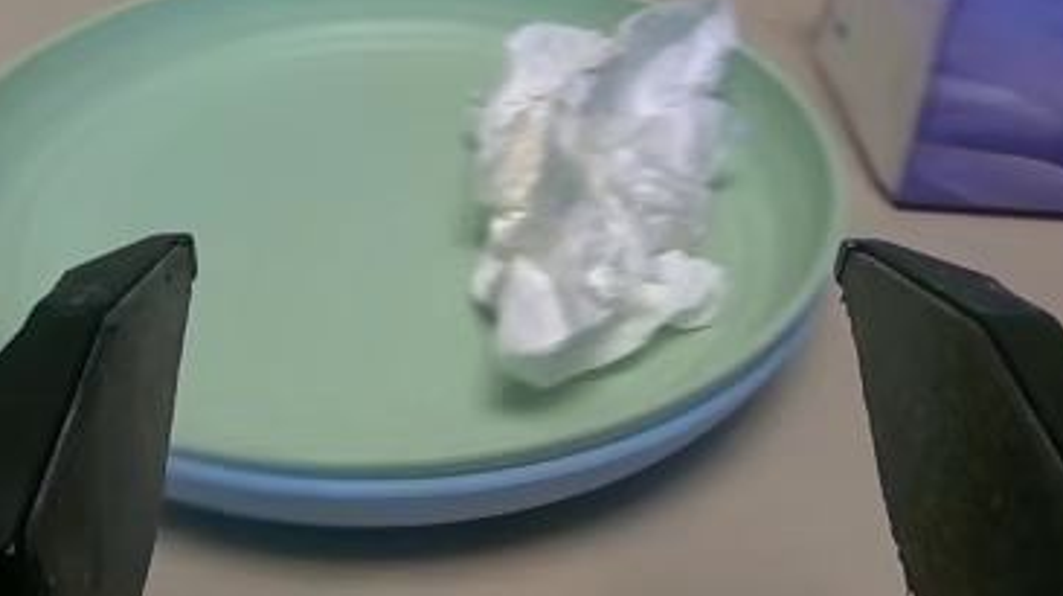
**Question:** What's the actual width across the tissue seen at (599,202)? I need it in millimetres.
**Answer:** about 47 mm

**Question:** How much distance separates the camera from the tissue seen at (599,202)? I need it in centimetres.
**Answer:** about 19.5 cm

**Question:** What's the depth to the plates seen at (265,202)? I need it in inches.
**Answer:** about 10.1 in

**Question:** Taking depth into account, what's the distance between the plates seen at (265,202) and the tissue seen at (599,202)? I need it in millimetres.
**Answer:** about 89 mm

